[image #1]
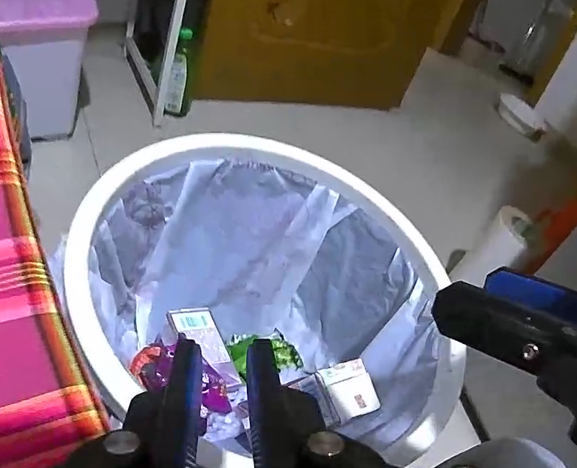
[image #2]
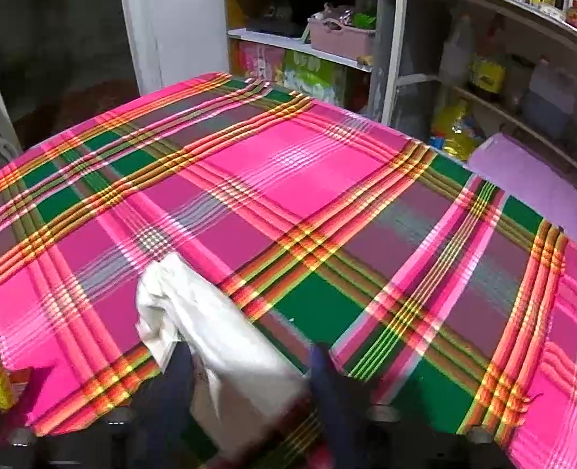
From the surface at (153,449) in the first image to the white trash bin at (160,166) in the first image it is 9.2 inches.
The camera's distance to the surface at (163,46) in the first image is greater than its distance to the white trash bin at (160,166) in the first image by 30.6 inches.
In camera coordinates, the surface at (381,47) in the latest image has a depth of 29.1 inches.
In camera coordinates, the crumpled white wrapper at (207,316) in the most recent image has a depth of 4.6 inches.
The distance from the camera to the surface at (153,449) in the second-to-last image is 2.9 inches.
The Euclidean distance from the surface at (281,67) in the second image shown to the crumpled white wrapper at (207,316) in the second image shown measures 47.2 inches.
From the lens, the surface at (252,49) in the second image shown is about 45.4 inches away.
